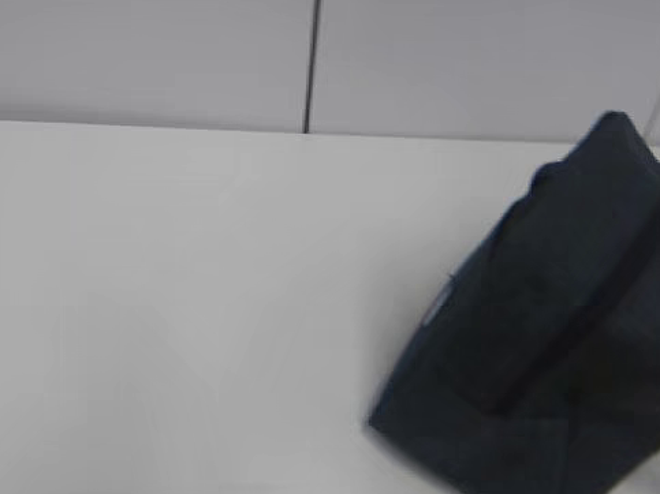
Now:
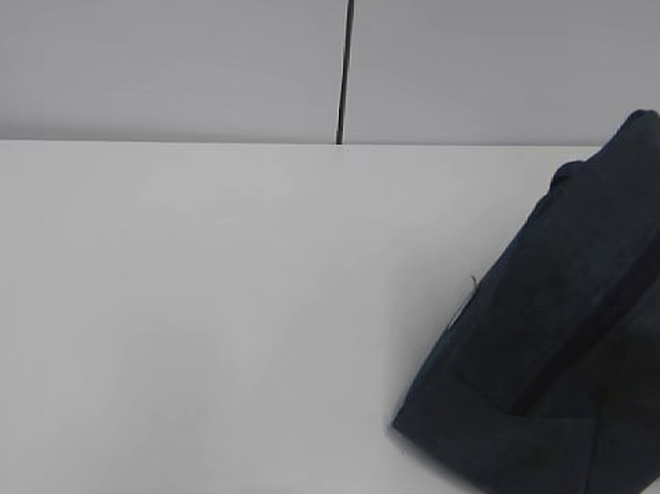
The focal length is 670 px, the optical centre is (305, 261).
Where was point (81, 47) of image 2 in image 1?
[40, 23]
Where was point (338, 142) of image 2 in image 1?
[305, 130]
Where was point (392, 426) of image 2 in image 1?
[368, 424]
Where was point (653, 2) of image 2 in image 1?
[621, 1]
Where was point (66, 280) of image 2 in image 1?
[25, 270]
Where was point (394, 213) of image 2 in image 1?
[364, 206]
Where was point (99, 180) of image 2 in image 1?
[58, 165]
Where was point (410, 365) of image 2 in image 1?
[383, 361]
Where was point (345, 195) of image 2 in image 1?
[314, 187]
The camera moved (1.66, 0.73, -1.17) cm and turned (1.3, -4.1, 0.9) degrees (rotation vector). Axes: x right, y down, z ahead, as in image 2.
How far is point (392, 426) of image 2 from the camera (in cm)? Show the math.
Same point in image 1: (368, 424)
Lens distortion: small
Corrected for the turn = (368, 424) rotated by (-1.3, 4.1, -0.9) degrees = (420, 440)
Disparity in x = 420 - 392 = 28 px
Pixels from centre = 420 - 305 = 115 px
Depth = (focal length × move right - pixels from centre × move ahead) / disparity = (670 × 1.66 - 115 × (-1.17)) / 28 = (1112.2 - (-134.55)) / 28 = 1246.75 / 28 = 44.5 cm
